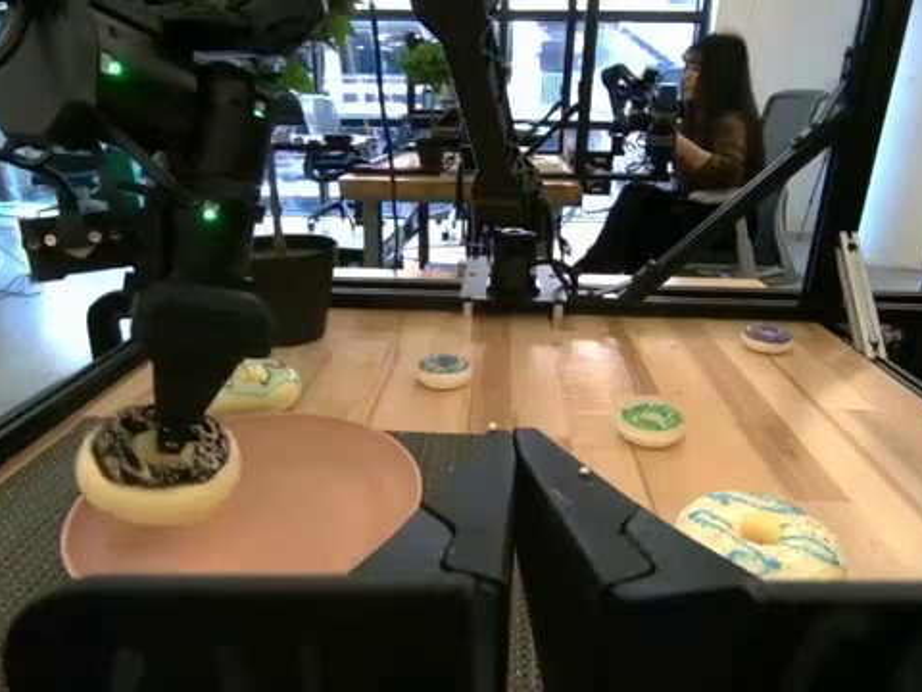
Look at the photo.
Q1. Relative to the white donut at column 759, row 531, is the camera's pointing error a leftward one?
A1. yes

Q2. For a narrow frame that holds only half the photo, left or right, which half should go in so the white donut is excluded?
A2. left

